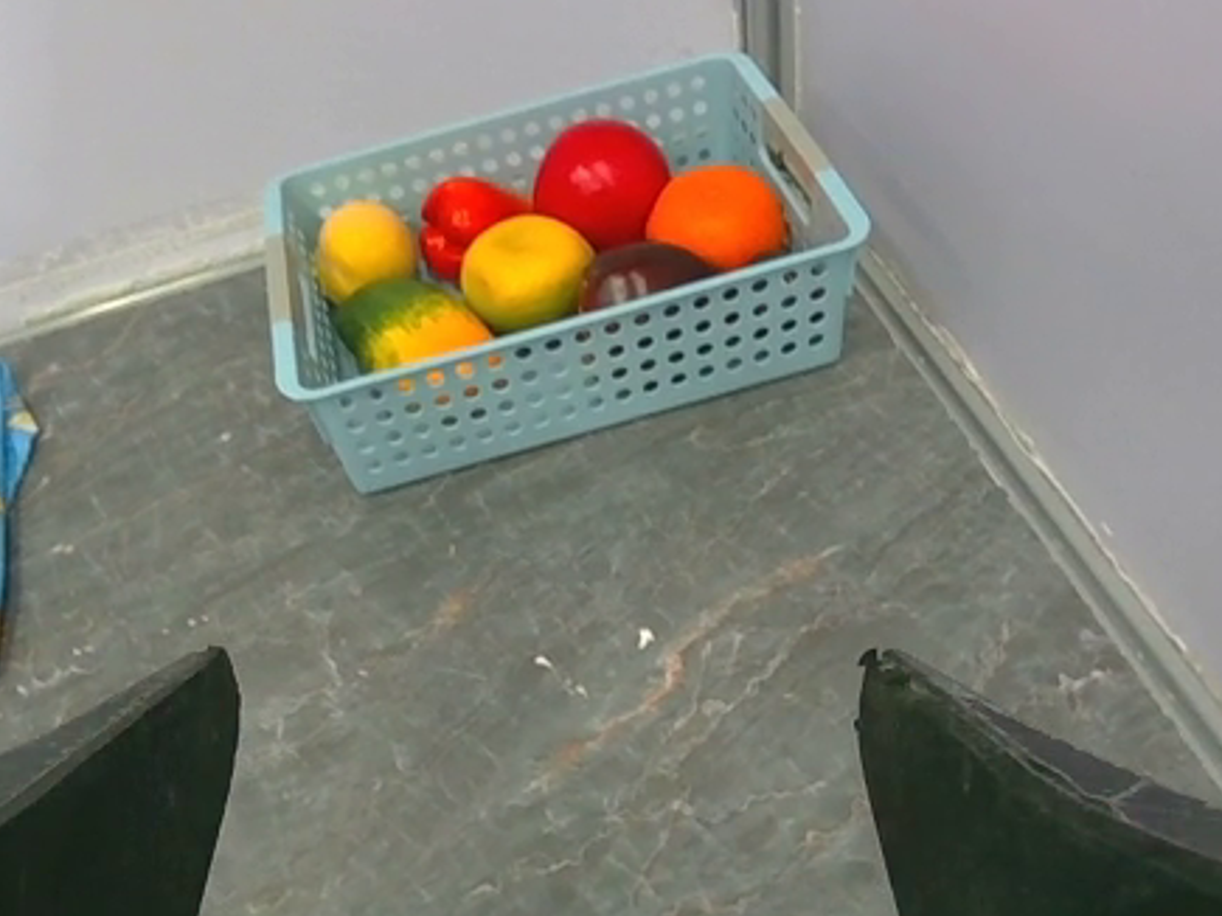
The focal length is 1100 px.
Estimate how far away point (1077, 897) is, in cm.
8.7
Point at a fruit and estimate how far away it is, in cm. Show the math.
Location: (602, 172)
Endpoints: (550, 146), (650, 209)
Span in pixels = sqrt((650 - 550)^2 + (209 - 146)^2) = 118 px
Real span: about 6.9 cm
Distance from the camera = focal length * real span / span in pixels = 1100 * 6.9 / 118 = 64.3 cm
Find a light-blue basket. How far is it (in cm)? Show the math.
Location: (759, 324)
Endpoints: (274, 348), (847, 188)
Span in pixels = sqrt((847 - 274)^2 + (348 - 188)^2) = 595 px
Real span: about 29.5 cm
Distance from the camera = focal length * real span / span in pixels = 1100 * 29.5 / 595 = 54.5 cm
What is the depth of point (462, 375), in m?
0.531
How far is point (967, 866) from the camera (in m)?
0.110
